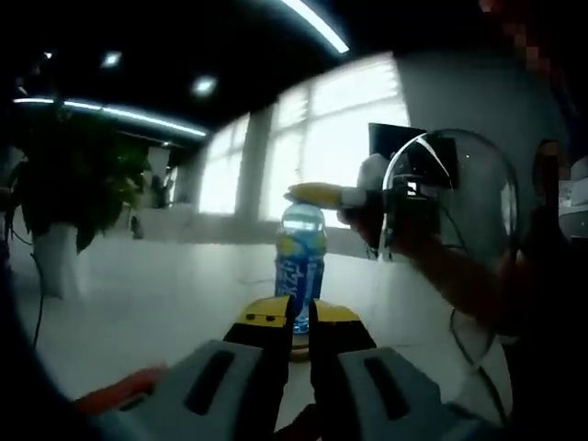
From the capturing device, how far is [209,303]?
33.3 centimetres

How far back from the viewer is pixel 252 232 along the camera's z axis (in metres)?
2.64

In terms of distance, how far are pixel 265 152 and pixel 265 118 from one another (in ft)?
2.22

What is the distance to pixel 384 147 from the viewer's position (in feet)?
3.59

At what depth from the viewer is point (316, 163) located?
79.93 inches

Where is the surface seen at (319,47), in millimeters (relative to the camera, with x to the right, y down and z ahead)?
(288, -2349, 1972)

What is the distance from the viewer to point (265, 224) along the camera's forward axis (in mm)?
2468

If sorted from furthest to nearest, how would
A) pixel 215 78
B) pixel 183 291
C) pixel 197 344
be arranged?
pixel 215 78 → pixel 183 291 → pixel 197 344

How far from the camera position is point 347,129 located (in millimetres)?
1786

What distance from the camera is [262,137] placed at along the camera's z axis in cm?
279.3

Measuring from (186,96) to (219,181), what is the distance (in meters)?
1.82

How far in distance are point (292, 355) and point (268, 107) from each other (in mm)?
3278

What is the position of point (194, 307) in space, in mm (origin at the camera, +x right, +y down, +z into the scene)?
(-200, 179, 300)

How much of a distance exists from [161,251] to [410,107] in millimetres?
2034

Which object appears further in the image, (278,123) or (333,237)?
(278,123)

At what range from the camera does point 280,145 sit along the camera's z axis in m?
2.46

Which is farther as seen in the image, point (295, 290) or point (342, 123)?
point (342, 123)

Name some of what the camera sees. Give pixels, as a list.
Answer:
- white pot (57, 262)
- white desk (138, 294)
